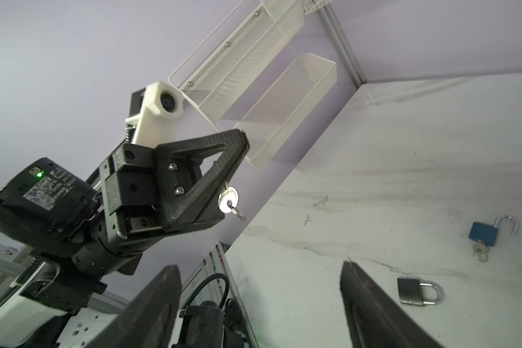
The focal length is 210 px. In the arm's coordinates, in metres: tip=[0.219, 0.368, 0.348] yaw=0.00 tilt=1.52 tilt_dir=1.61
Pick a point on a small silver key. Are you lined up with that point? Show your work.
Small silver key: pixel (479, 248)
Where the gripper would land if lowered vertically: below the picture
Error right in the picture ≈ 0.132 m
Error up in the picture ≈ 0.132 m
Picture right, in the arm's axes = (cos(yaw), sin(yaw)) = (cos(0.00), sin(0.00)) = (1.000, 0.000)
Picture up, in the arm's axes = (-sin(yaw), cos(yaw)) = (0.000, 1.000)
Move = error right * picture right + error up * picture up = 0.132 * (1.000, 0.000) + 0.132 * (0.000, 1.000) = (0.132, 0.132) m
Goal = tip + move = (0.219, 0.368) + (0.132, 0.132) = (0.351, 0.500) m
Length of the move = sqrt(0.132^2 + 0.132^2) = 0.187 m
Lined up (within 0.02 m)? 0.187 >= 0.02, so no
